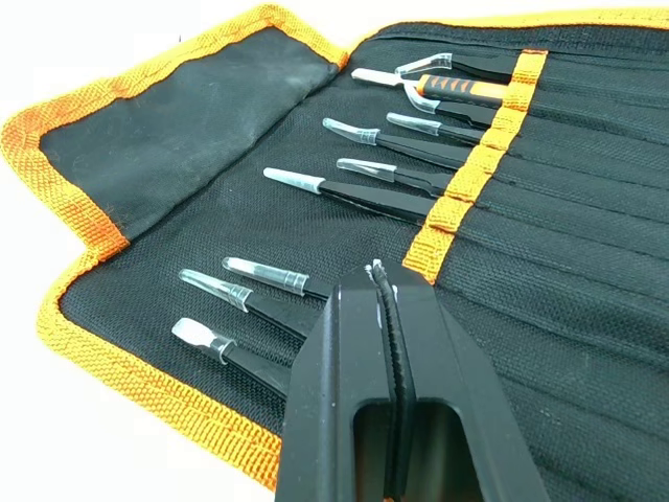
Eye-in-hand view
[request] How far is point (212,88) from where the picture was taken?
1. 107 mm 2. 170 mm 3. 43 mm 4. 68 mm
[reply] 2
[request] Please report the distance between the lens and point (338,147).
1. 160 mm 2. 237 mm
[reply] 1
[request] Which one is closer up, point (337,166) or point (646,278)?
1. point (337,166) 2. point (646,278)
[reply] 2
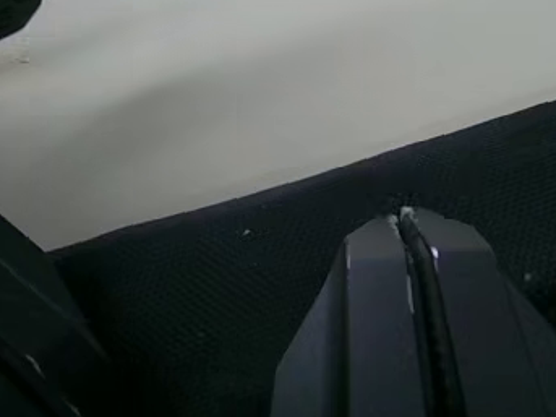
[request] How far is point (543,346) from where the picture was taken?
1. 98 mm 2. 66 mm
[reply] 2
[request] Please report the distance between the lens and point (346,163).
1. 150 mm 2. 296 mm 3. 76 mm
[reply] 1
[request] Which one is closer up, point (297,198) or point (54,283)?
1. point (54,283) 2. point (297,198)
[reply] 1
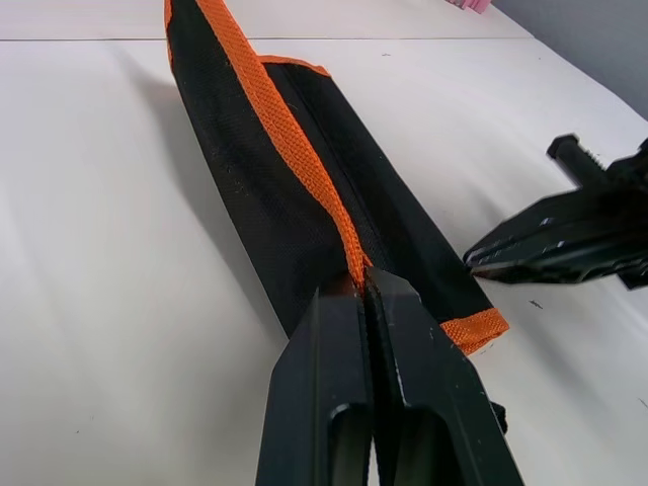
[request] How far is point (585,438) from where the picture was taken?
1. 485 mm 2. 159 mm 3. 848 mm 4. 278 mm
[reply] 2
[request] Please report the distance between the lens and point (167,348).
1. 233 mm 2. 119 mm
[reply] 2
